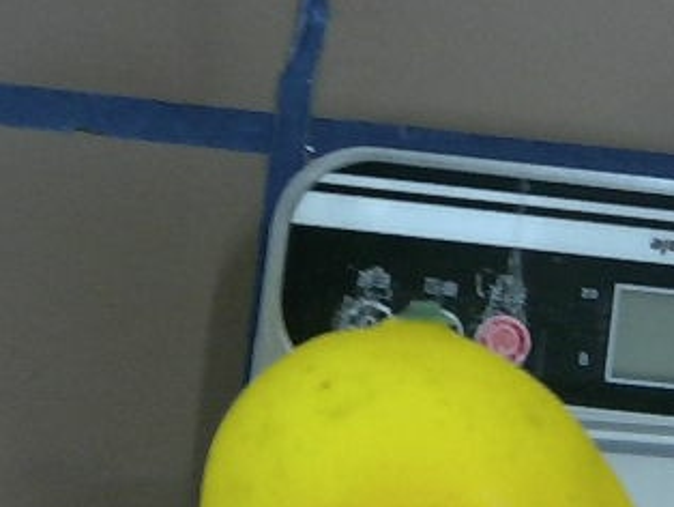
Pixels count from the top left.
### how far away is point (140, 114) from the camera in this shot
I need it in millimeters.
230 millimeters

### Which one's further back, point (458, 460) or point (492, 344)?
point (492, 344)

### How far apart, point to point, are point (492, 344) and point (138, 129), in millimeters?
94 millimeters

